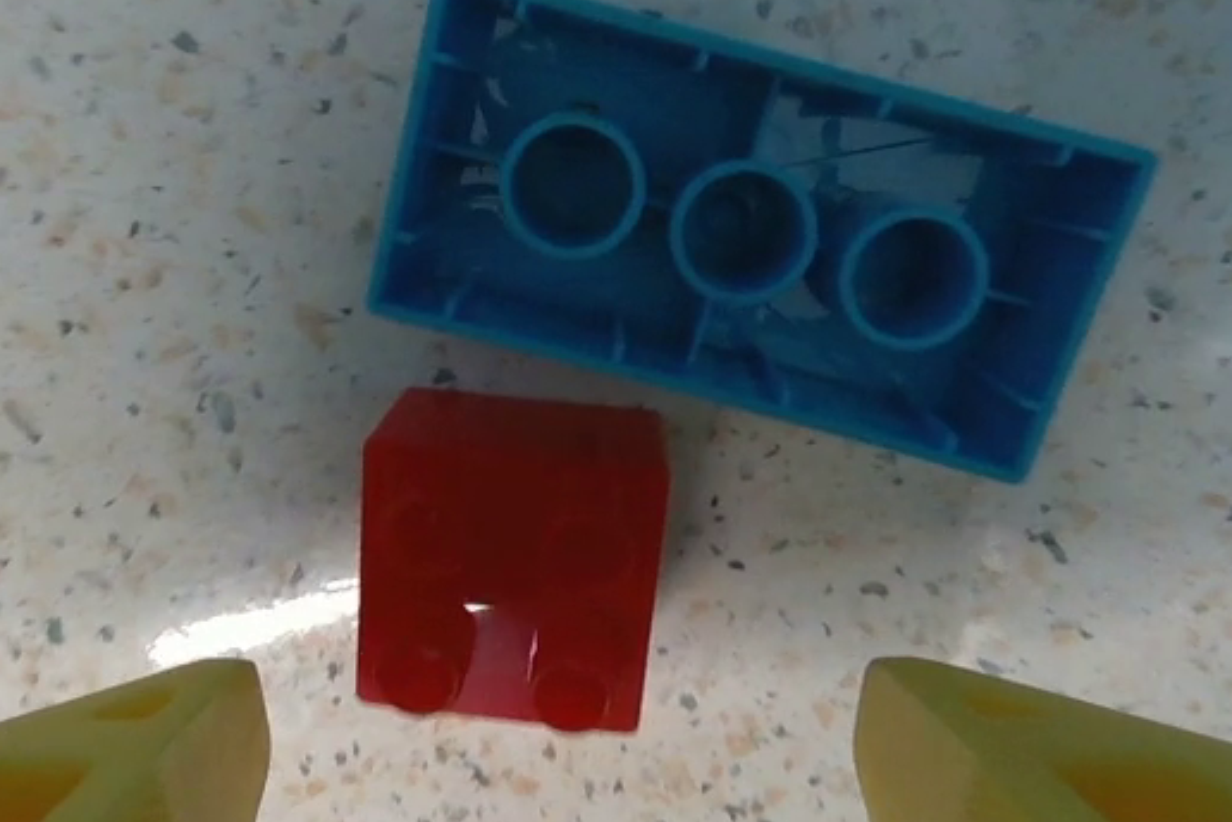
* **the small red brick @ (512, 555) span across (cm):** 3.1
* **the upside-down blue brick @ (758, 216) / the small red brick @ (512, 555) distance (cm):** 4.3
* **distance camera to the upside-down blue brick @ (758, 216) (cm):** 9.6
